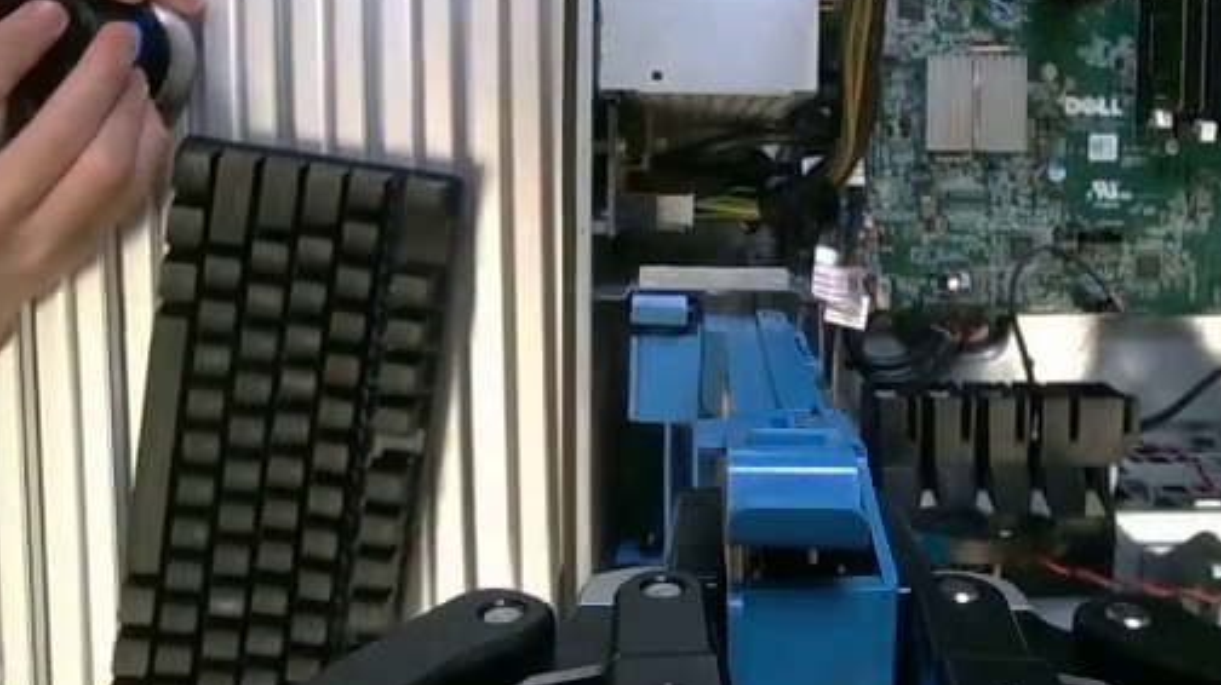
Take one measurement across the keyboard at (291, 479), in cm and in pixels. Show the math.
Actual span ≈ 12.1 cm
Opposite edges: (138, 459), (414, 496)
Apparent span = √((414 - 138)² + (496 - 459)²) = 278 px
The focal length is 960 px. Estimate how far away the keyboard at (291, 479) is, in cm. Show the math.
Depth = focal length · actual span / apparent span = 960 · 12.1 / 278 = 41.8 cm
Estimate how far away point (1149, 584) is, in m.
0.35
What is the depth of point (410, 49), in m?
0.44
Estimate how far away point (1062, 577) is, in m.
0.35
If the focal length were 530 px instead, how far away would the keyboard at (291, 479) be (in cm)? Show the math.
Depth = focal length · actual span / apparent span = 530 · 12.1 / 278 = 23.1 cm
